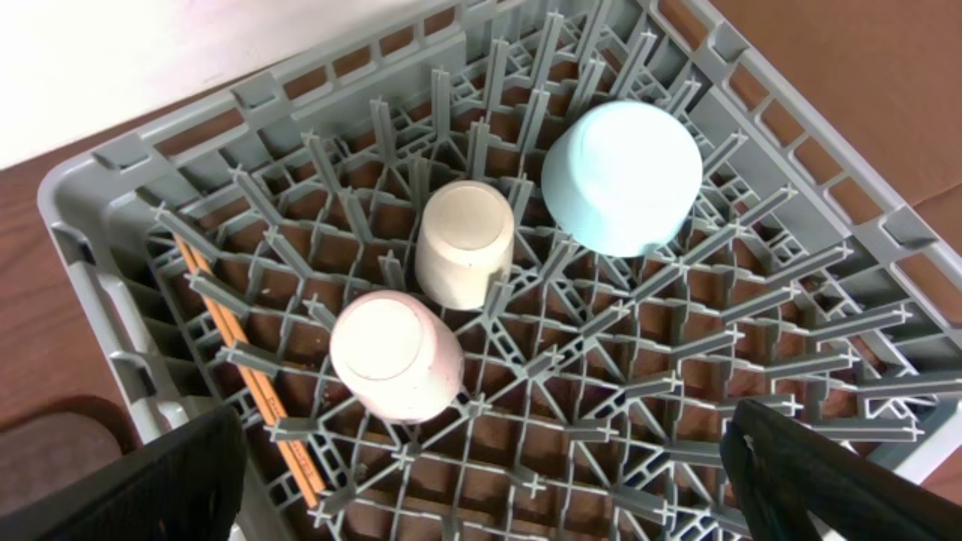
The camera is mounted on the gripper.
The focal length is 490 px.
> To pick up the light-blue bowl at column 623, row 163, how wide is it across in millimetres? Tell me briefly.
The light-blue bowl at column 623, row 163 measures 111 millimetres across.
> Depth to the white cup at column 396, row 347, please. [millimetres] Tell me briefly.
Along the camera's viewing axis, the white cup at column 396, row 347 is 253 millimetres out.
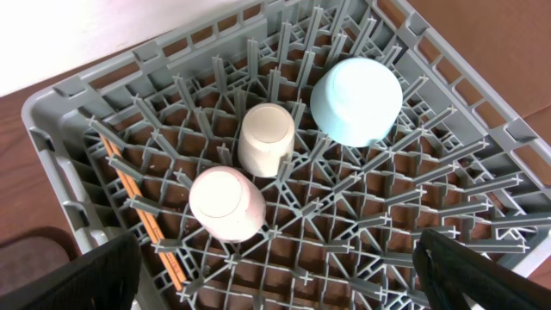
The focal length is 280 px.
> Depth to the grey rack at column 442, row 177, please. [millimetres] Tell me briefly.
Along the camera's viewing axis, the grey rack at column 442, row 177 is 390 millimetres out.
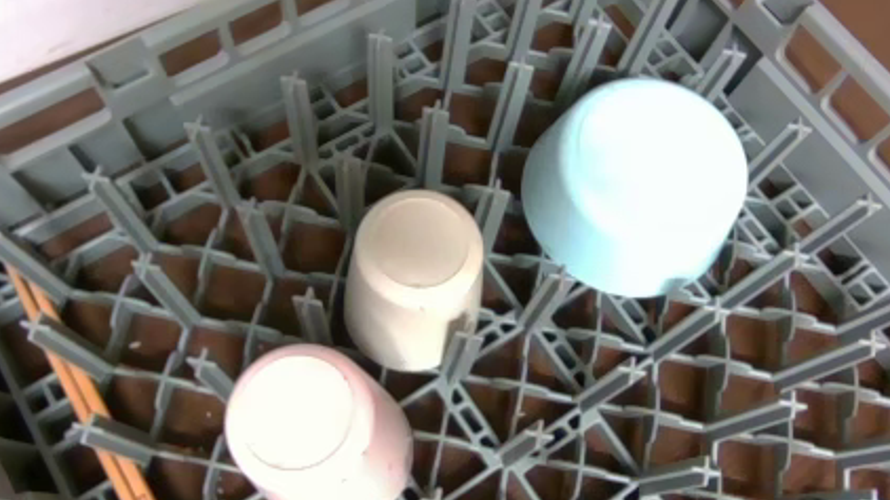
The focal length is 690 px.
> Depth to the light-blue bowl at column 635, row 165, please. [millimetres] Tell me briefly.
Along the camera's viewing axis, the light-blue bowl at column 635, row 165 is 337 millimetres out.
